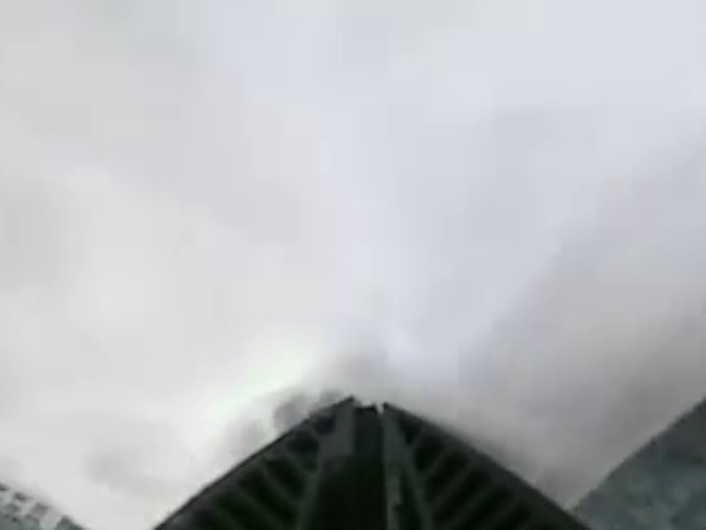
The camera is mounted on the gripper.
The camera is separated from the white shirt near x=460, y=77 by 0.118m.
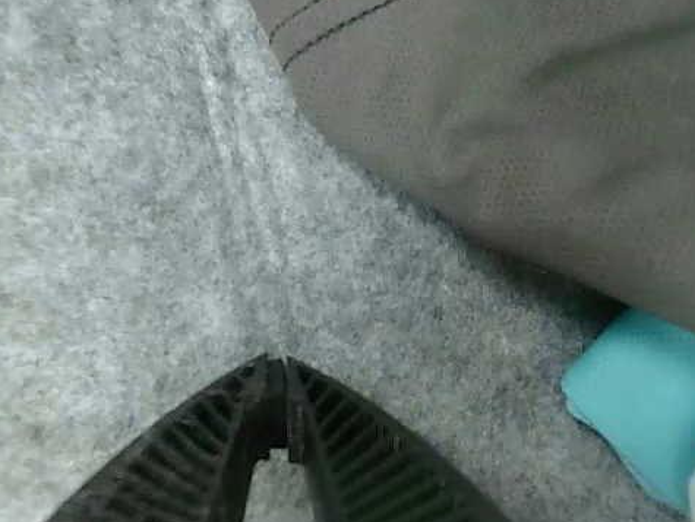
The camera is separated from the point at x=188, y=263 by 0.135m.
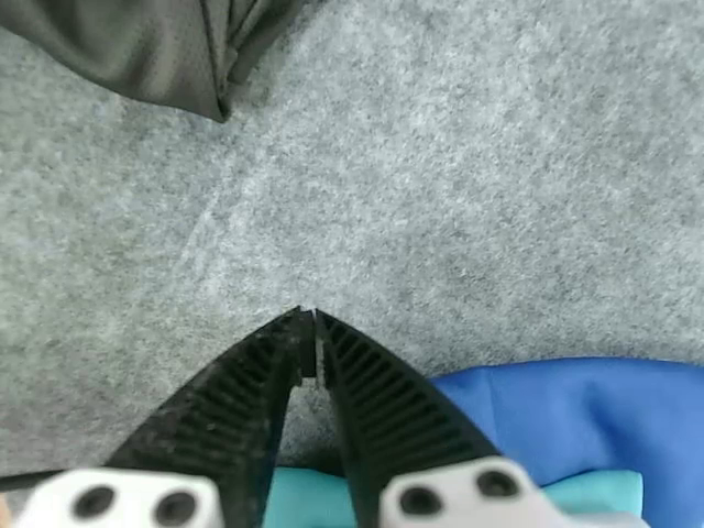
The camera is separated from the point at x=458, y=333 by 0.183m.
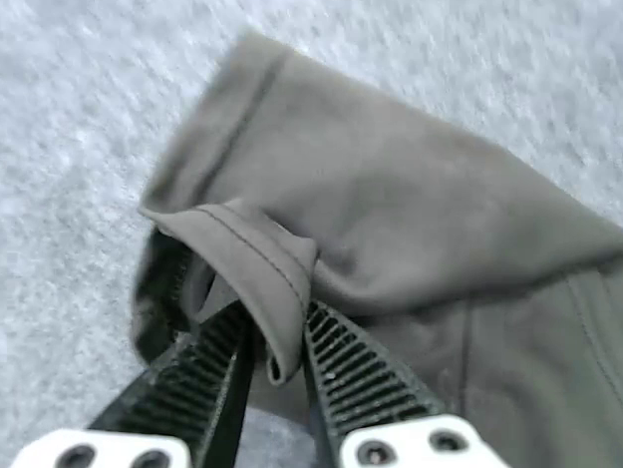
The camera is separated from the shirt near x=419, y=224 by 0.157m.
